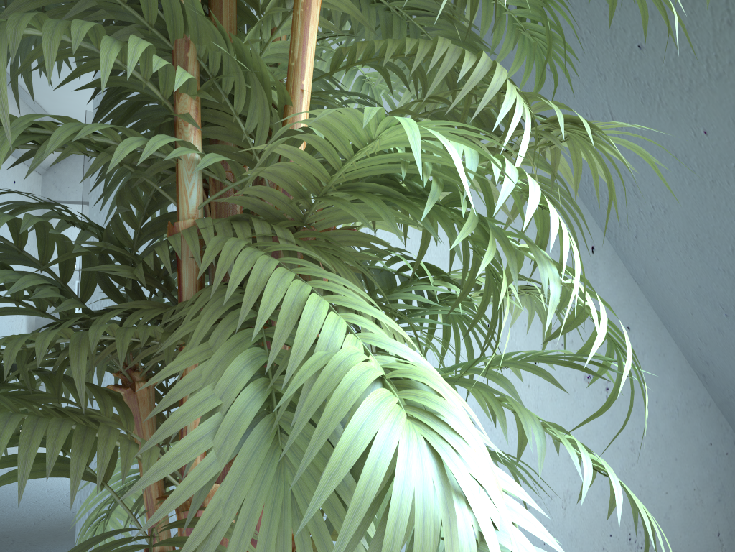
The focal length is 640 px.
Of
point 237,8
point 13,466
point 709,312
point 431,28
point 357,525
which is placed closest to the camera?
point 357,525

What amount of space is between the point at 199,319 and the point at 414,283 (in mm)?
302

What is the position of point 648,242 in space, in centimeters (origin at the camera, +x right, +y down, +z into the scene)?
(76, -9, 172)

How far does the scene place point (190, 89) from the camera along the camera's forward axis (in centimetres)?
56

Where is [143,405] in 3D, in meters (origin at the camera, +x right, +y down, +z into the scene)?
(-0.23, 0.13, 0.64)

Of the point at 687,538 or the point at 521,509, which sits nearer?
the point at 521,509

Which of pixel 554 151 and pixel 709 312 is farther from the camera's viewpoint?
pixel 709 312

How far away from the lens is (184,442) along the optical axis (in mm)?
354

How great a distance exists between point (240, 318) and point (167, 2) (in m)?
0.30

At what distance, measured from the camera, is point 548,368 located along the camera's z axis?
182 centimetres

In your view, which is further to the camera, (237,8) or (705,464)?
(705,464)

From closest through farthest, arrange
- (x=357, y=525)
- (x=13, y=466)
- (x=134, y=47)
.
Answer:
(x=357, y=525) → (x=134, y=47) → (x=13, y=466)

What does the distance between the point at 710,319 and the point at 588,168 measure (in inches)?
20.2

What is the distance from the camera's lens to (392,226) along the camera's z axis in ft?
1.61

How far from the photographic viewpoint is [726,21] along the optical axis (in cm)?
113

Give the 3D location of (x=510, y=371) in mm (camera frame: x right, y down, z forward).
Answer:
(405, 269, 1799)

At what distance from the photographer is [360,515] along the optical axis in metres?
0.27

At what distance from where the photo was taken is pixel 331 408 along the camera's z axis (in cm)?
31

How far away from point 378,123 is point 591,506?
173cm

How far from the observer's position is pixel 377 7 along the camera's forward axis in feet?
2.45

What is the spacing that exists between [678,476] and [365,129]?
1.86 meters

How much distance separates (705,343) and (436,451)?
1733 mm

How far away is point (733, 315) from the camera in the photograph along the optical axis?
1.60m
